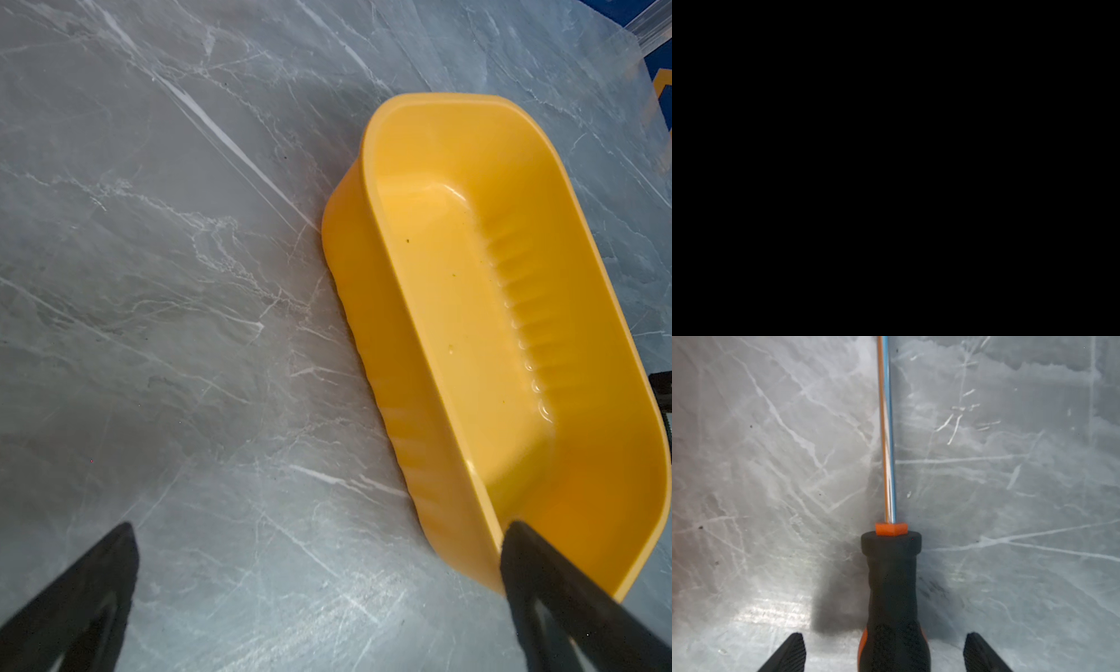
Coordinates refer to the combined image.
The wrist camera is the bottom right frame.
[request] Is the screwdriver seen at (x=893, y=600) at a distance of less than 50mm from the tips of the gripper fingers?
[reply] yes
